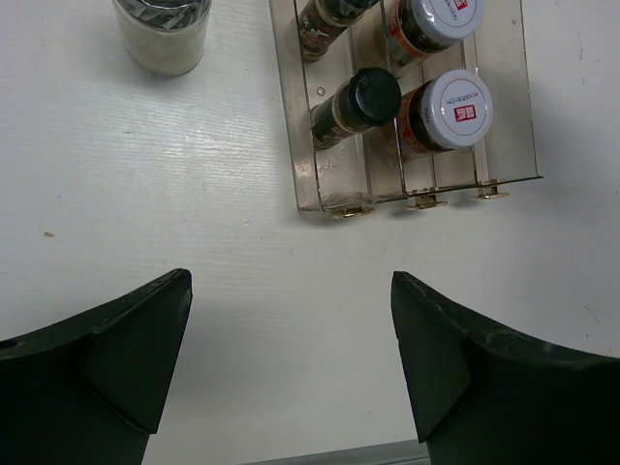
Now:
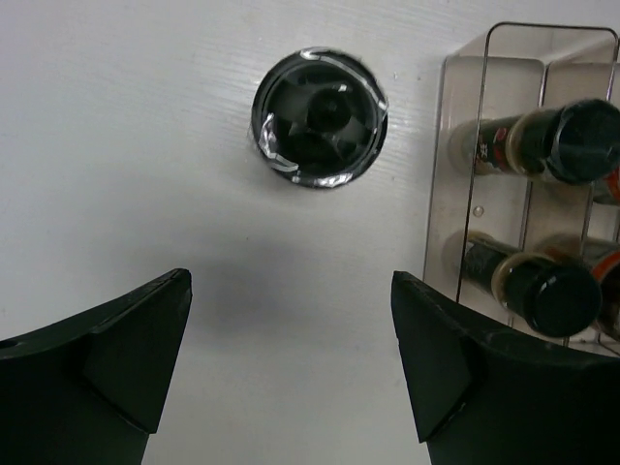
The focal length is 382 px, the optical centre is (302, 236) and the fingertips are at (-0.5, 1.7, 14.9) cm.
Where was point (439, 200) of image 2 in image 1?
[287, 83]
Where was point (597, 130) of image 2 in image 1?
out of view
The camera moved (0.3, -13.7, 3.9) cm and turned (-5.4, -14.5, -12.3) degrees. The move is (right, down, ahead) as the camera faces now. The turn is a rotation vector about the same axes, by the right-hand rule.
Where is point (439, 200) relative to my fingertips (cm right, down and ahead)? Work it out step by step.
Match in image 1: (287, 83)
Lens distortion: small
Corrected for the turn = (287, 83) rotated by (5.4, 14.5, 12.3) degrees = (426, 45)
Disparity in y = 45 - 200 = -155 px
Pixels from centre = 45 - 236 = -191 px
Depth = (focal length * move down - pixels from centre * move ahead) / disparity = (382 * (-13.7) - (-191) * 3.9) / (-155) = (-5233.4 - (-744.9)) / (-155) = -4488.5 / (-155) = 29.0 cm
Right of the camera = (x - centre x) * depth / focal length = (439 - 302) * 29.0 / 382 = 10.4 cm
Down from the camera = (y - centre y) * depth / focal length = (200 - 236) * 29.0 / 382 = -2.7 cm
Offset = (right, down, depth) - fingertips = (10.4, -2.7, 29.0) - (-0.5, 1.7, 14.9) = (10.9, -4.4, 14.1) cm
Is that point where the fingertips would close? no
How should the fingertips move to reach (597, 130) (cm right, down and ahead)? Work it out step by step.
Match in image 1: out of view, so can't triangulate
Depth ~ 17.7 cm
Right of the camera ~ 13.9 cm
Down from the camera ~ -5.0 cm
Offset = (right, down, depth) - fingertips = (13.9, -5.0, 17.7) - (-0.5, 1.7, 14.9) = (14.4, -6.7, 2.8) cm
Is that point where the fingertips would close? no
